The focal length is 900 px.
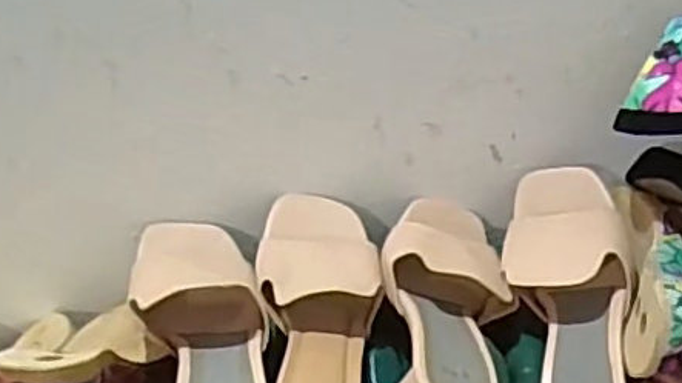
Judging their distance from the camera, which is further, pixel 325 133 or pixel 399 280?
pixel 325 133

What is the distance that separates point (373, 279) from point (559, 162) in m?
0.195

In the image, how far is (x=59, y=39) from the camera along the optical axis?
619mm

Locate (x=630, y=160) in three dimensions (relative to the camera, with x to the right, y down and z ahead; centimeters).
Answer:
(22.7, -2.5, 69.3)

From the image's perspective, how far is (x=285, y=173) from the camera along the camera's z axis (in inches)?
27.74

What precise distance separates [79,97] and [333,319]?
0.231 m

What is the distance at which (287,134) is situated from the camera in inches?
27.05

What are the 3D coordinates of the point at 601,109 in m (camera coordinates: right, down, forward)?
(0.200, -0.063, 0.682)

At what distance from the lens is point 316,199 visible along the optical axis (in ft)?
2.330

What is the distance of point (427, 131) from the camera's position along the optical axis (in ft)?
2.275

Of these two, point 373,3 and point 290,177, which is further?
point 290,177

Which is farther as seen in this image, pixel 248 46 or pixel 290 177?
pixel 290 177

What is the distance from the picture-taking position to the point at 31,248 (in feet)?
2.328

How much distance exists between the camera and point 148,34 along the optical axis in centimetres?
62.5

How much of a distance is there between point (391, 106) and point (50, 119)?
0.240 metres

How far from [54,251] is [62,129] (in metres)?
0.106

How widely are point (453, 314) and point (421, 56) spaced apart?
188 millimetres

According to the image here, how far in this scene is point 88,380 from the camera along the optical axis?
0.512 meters

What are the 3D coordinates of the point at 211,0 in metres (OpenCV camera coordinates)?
(-0.085, -0.126, 0.618)

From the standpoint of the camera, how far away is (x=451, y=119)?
0.689 metres

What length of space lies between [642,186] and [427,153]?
16.8cm
